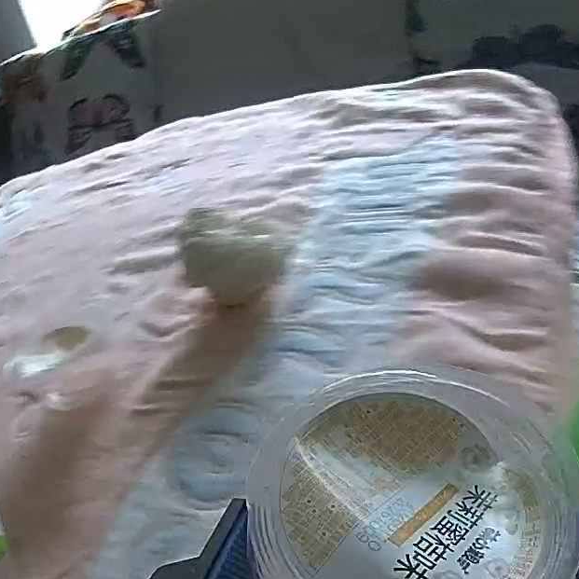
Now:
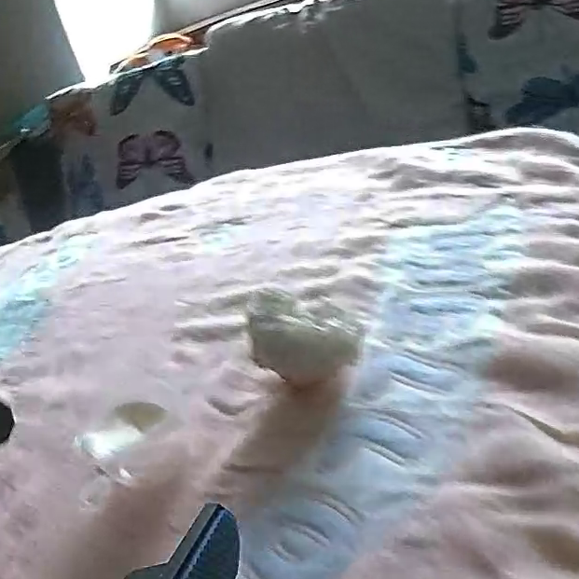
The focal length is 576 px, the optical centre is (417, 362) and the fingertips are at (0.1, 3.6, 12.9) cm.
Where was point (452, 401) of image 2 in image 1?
[379, 310]
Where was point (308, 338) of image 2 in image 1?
[235, 251]
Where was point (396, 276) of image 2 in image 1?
[330, 202]
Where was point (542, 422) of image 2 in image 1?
[469, 326]
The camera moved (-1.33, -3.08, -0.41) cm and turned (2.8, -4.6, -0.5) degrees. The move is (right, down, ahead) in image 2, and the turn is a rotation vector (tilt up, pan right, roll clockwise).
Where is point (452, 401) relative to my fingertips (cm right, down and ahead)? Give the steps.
Same point in image 1: (379, 310)
Lens distortion: small
With the camera's turn undone = (379, 310) rotated by (-2.8, 4.6, 0.5) degrees = (426, 338)
Disparity in y = 338 - 401 = -63 px
Pixels from centre = 338 - 362 = -24 px
Depth = (focal length * move down - pixels from centre * move ahead) / disparity = (576 * (-3.08) - (-24) * (-0.41)) / (-63) = (-1774.08 - 9.84) / (-63) = -1783.92 / (-63) = 28.3 cm
Right of the camera = (x - centre x) * depth / focal length = (452 - 417) * 28.3 / 576 = 1.7 cm
Down from the camera = (y - centre y) * depth / focal length = (401 - 362) * 28.3 / 576 = 1.9 cm
From the fingertips = (right, down, depth) - fingertips = (1.7, 1.9, 28.3) - (0.1, 3.6, 12.9) = (1.6, -1.7, 15.4) cm
Is that point where the fingertips would close? no
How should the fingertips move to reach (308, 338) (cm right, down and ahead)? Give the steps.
Same point in image 1: (235, 251)
Lens distortion: too large to triangulate
Estimated depth ≈ 28.6 cm
Right of the camera = (x - centre x) * depth / focal length = (308 - 417) * 28.6 / 576 = -5.4 cm
Down from the camera = (y - centre y) * depth / focal length = (338 - 362) * 28.6 / 576 = -1.2 cm
From the fingertips = (right, down, depth) - fingertips = (-5.4, -1.2, 28.6) - (0.1, 3.6, 12.9) = (-5.5, -4.8, 15.7) cm
Is that point where the fingertips would close? no
